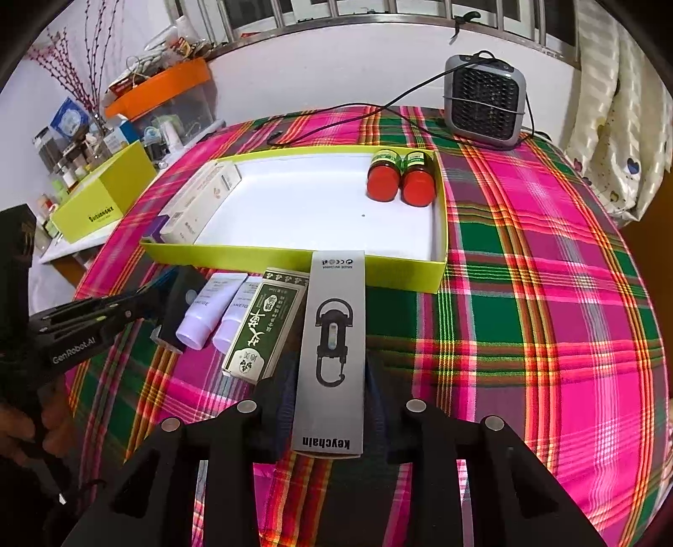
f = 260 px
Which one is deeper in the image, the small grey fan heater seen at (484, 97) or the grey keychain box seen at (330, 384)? The small grey fan heater is more distant.
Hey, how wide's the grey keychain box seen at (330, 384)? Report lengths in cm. Approximately 2.9 centimeters.
